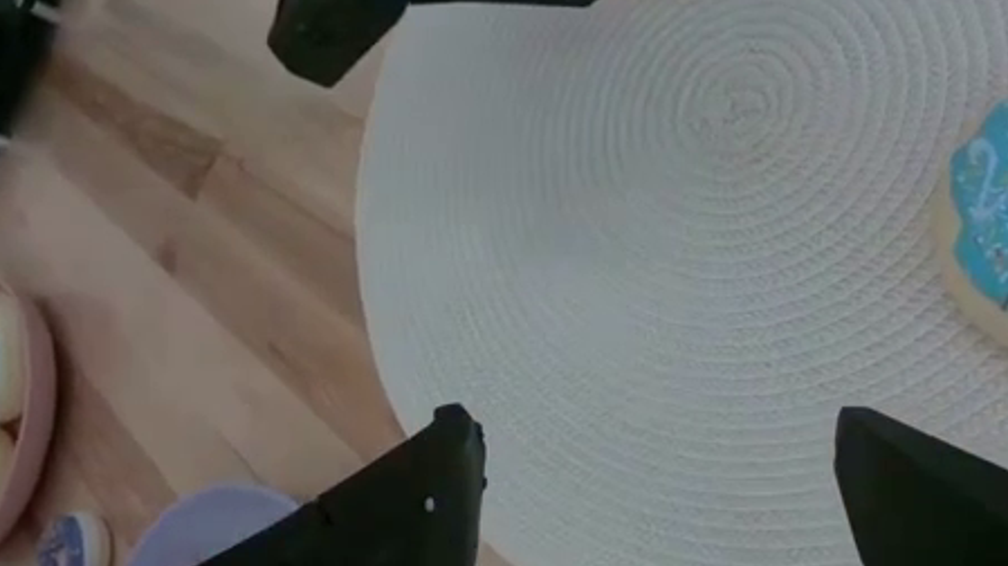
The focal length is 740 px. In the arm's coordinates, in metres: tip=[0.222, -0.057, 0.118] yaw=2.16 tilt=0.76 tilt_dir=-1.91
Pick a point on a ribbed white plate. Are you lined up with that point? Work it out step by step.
Ribbed white plate: pixel (652, 162)
Where the gripper would land if lowered vertically: (843, 452)
Offset right in the image ≈ -0.061 m
Offset up in the image ≈ 0.105 m
Image right, in the arm's axes = (cos(yaw), sin(yaw)) = (cos(2.16), sin(2.16)) = (-0.556, 0.831)
Image up, in the arm's axes = (-sin(yaw), cos(yaw)) = (-0.831, -0.556)
Move = offset right × image right + offset up × image up = -0.061 × (-0.556, 0.831) + 0.105 × (-0.831, -0.556) = (-0.053, -0.109) m
New position = tip + move = (0.222, -0.057) + (-0.053, -0.109) = (0.169, -0.166) m
Length of the move = √((-0.053)² + (-0.109)²) = 0.121 m
Lined up (within 0.02 m)? 0.121 ≥ 0.02, so no
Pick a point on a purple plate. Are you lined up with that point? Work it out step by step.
Purple plate: pixel (223, 515)
Where the gripper would land if lowered vertically: (843, 452)
Offset right in the image ≈ -0.277 m
Offset up in the image ≈ -0.026 m
Image right, in the arm's axes = (cos(yaw), sin(yaw)) = (cos(2.16), sin(2.16)) = (-0.556, 0.831)
Image up, in the arm's axes = (-sin(yaw), cos(yaw)) = (-0.831, -0.556)
Move = offset right × image right + offset up × image up = -0.277 × (-0.556, 0.831) + (-0.026) × (-0.831, -0.556) = (0.176, -0.216) m
New position = tip + move = (0.222, -0.057) + (0.176, -0.216) = (0.398, -0.273) m
Length of the move = √(0.176² + (-0.216)²) = 0.279 m
Lined up (within 0.02 m)? 0.279 ≥ 0.02, so no
